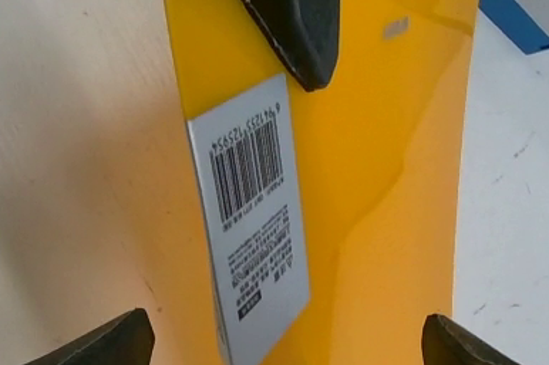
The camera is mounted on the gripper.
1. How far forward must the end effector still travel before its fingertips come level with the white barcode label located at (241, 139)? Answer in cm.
2.7 centimeters ahead.
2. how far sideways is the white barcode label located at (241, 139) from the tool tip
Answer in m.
Around 0.010 meters left.
